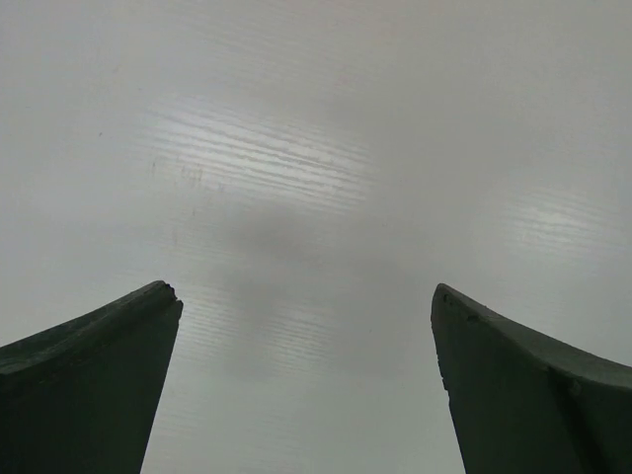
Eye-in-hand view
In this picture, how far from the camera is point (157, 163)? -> 28.4cm
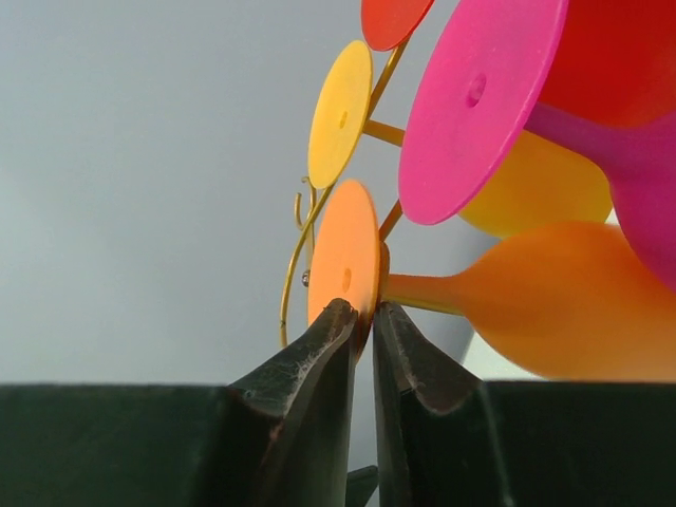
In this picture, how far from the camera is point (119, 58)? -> 51.2cm
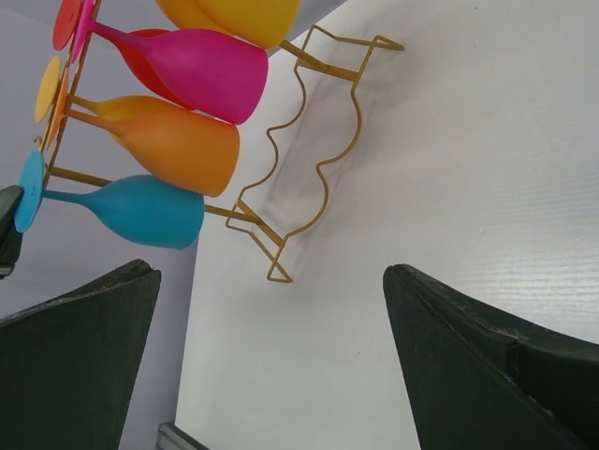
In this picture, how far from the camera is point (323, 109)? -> 60.3cm
